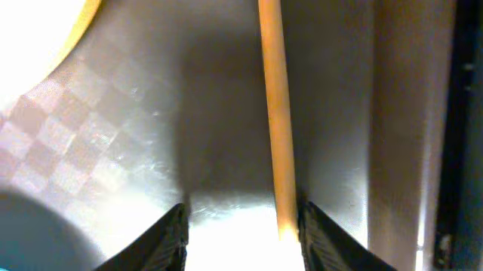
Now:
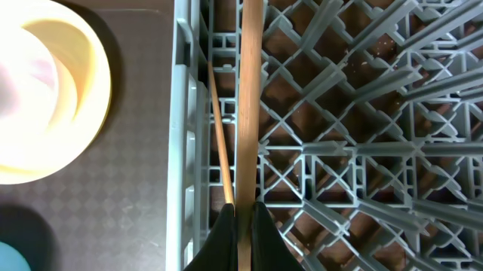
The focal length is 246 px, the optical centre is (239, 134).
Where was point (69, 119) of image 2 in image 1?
out of view
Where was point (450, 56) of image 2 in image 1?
out of view
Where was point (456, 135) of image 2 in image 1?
out of view
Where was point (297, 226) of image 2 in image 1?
out of view
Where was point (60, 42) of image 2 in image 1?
out of view
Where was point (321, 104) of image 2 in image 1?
out of view
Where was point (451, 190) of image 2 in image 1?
out of view
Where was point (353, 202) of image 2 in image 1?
out of view
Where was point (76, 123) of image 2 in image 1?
out of view
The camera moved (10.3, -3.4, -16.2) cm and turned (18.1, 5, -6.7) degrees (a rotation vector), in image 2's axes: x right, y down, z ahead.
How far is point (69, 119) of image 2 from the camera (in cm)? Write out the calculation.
In image 1: out of view, so can't triangulate
Depth: about 24.3 cm
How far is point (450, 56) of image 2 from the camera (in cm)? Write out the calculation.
In image 1: out of view, so can't triangulate
Depth: about 24.3 cm
